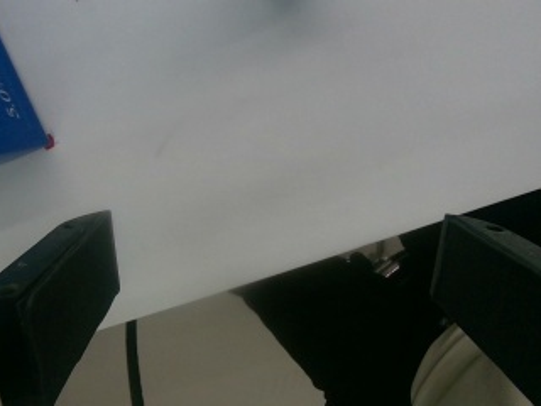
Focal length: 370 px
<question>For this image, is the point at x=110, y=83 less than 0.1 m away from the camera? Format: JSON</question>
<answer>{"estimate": false}</answer>
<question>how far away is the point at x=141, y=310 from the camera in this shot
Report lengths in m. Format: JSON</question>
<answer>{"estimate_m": 0.291}</answer>
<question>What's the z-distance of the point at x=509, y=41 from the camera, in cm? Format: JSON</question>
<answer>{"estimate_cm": 28.2}</answer>
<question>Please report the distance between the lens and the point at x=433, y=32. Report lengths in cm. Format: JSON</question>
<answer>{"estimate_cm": 27.4}</answer>
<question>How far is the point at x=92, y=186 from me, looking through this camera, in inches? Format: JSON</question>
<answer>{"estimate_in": 10.4}</answer>
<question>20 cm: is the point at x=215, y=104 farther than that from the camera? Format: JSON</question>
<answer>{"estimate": true}</answer>
